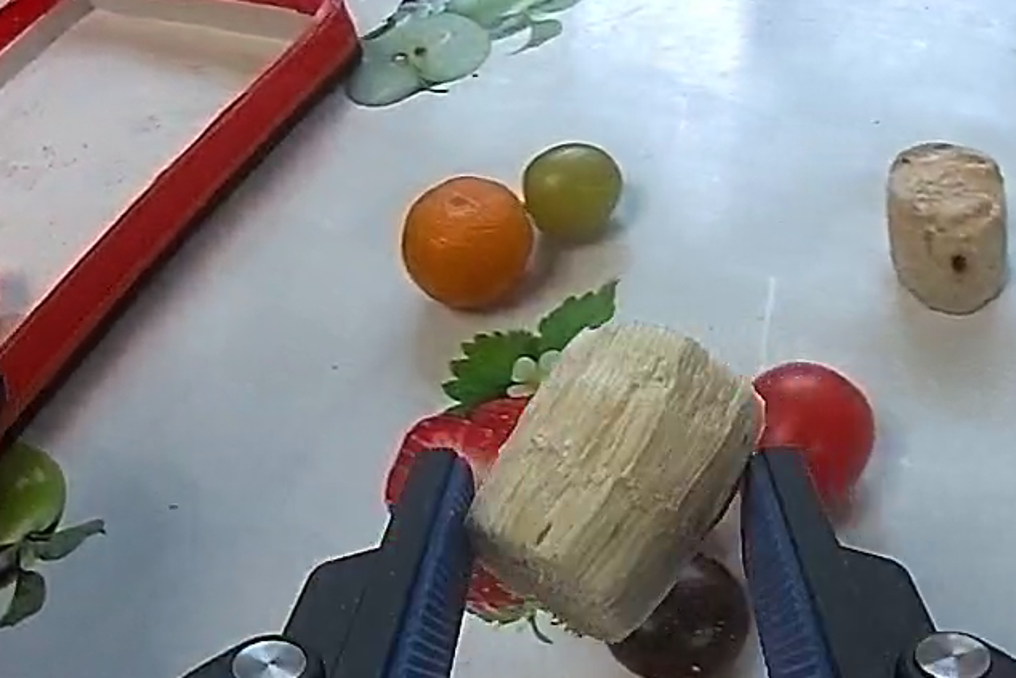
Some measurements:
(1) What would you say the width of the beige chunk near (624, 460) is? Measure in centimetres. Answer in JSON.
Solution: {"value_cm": 2.6}
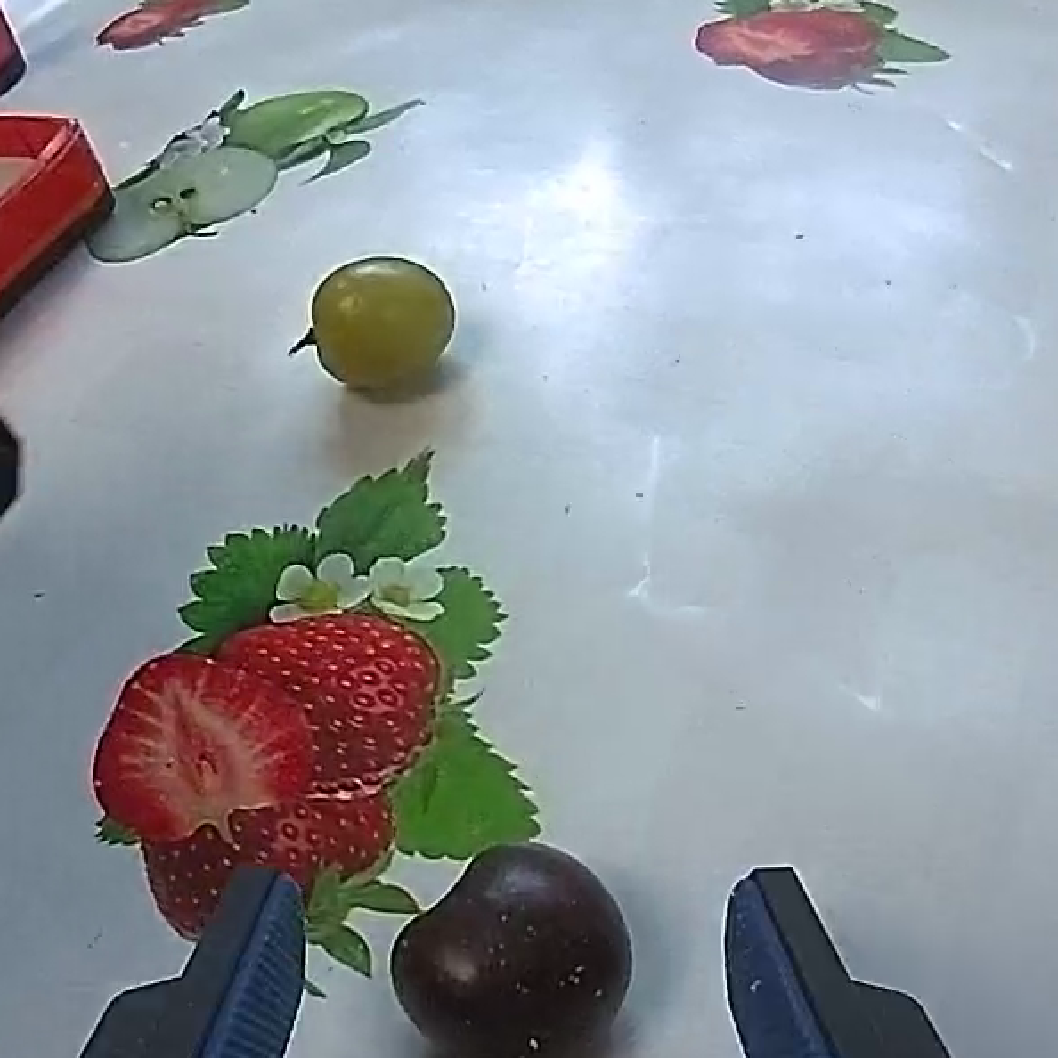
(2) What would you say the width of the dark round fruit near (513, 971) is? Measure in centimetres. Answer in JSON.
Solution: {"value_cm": 2.7}
